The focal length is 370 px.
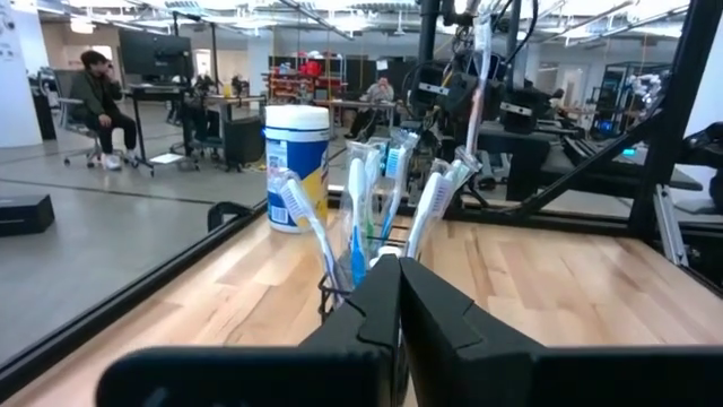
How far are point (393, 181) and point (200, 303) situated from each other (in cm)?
30.3

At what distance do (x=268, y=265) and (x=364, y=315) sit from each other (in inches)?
21.36

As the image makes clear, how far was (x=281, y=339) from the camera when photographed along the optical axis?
0.42 meters

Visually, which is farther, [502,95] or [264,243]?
[264,243]

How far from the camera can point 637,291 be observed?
55.7 centimetres

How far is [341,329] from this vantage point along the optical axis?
0.209 feet

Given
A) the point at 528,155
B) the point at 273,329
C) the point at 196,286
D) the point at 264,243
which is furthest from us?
the point at 528,155

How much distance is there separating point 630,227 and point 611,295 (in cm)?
31.2

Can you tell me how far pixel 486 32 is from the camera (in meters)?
0.49

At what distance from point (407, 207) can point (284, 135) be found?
0.33m

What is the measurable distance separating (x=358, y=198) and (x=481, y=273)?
1.149ft

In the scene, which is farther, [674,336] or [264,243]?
[264,243]

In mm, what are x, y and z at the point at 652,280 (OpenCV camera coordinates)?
(470, 119, 592)

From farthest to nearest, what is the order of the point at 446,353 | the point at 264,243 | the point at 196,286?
the point at 264,243
the point at 196,286
the point at 446,353

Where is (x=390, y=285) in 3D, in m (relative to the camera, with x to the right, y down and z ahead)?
(0.006, 0.018, 0.084)

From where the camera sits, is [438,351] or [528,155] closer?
[438,351]

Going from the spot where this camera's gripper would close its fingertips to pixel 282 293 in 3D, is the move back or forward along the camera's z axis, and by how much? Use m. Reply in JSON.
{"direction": "forward", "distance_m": 0.397}

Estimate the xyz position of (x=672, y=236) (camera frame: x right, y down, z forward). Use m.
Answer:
(0.591, 0.055, 0.694)

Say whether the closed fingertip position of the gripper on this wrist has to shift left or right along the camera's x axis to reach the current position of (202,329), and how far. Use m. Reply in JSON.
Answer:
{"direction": "left", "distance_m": 0.199}

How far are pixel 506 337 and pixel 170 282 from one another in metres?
0.56

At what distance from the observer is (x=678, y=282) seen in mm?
592

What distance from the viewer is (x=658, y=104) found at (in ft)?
2.21

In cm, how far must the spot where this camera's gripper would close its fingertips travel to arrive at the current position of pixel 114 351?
41.0

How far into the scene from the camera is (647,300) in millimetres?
533

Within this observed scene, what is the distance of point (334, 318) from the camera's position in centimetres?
6.8

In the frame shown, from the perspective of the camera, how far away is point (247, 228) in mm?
719

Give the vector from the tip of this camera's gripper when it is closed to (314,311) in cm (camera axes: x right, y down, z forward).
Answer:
(-7.5, 11.5, 36.3)
